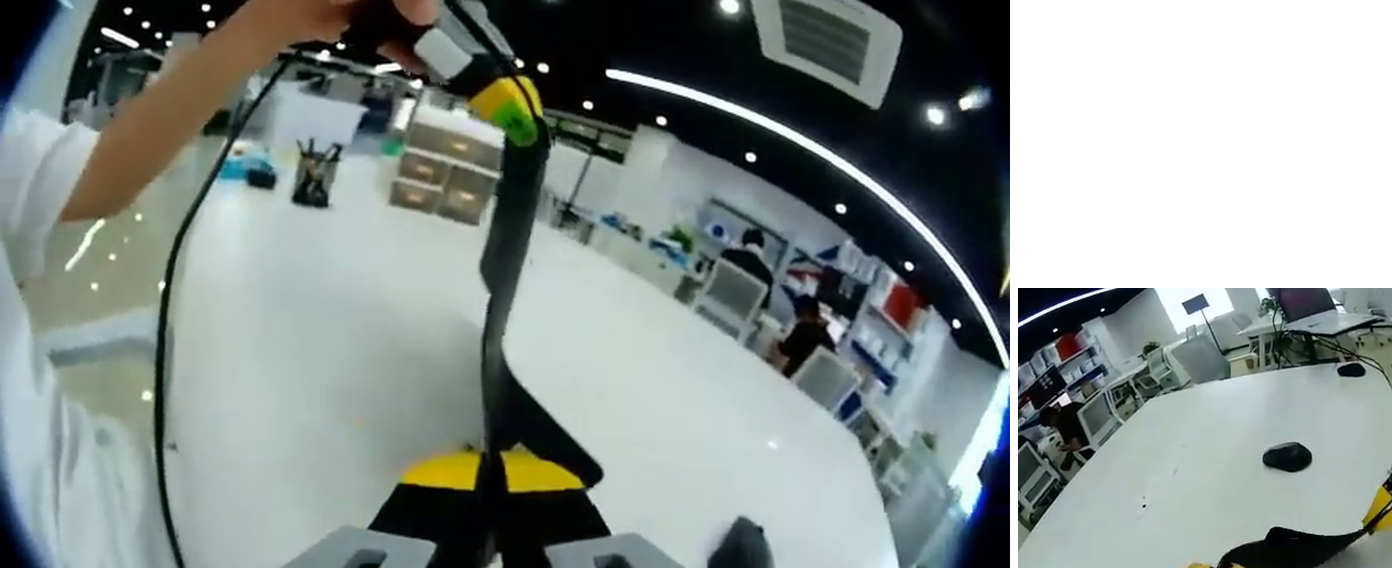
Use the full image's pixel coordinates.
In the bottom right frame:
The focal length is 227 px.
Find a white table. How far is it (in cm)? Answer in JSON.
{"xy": [1180, 496], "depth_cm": 50.4}
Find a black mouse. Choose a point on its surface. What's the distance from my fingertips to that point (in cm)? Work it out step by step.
Where the fingertips would meet: pixel (1211, 545), depth ≈ 12.4 cm
Black mouse: pixel (1287, 457), depth ≈ 42.2 cm
Ahead = object depth - fingertip depth = 42.2 - 12.4 = 29.8 cm
Right of the fingertips ≈ 13.9 cm
Down from the fingertips ≈ -5.3 cm
Straight-line distance = sqrt(ahead^2 + right^2 + down^2) = sqrt(29.8^2 + 13.9^2 + (-5.3)^2) = 33.3 cm
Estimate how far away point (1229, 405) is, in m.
0.766
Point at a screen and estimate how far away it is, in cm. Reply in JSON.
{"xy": [1304, 293], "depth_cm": 73.7}
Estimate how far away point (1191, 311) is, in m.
4.220
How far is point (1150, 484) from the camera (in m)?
0.590
